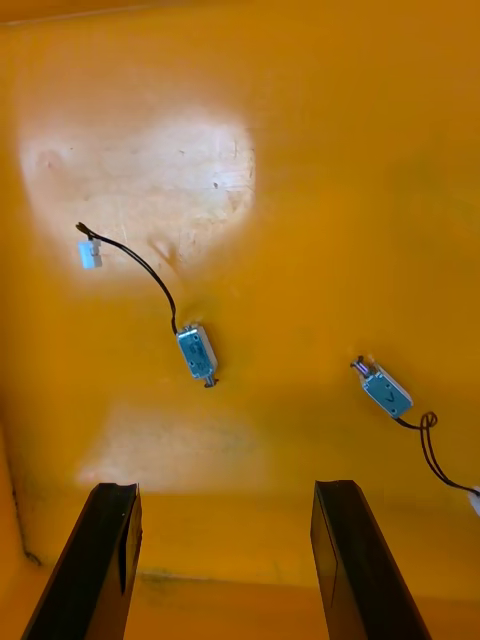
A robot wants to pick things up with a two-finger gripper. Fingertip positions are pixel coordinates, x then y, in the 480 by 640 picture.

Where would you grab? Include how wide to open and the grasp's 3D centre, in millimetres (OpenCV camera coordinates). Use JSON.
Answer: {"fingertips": [[351, 410], [412, 360]], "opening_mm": 34, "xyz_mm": [65, 33, 169]}

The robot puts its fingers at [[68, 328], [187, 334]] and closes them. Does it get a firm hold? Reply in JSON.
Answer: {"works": false, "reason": "finger_hits_object"}

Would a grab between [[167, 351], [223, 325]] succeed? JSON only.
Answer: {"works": true}

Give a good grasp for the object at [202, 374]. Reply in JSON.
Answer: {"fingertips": [[168, 365], [236, 342]]}

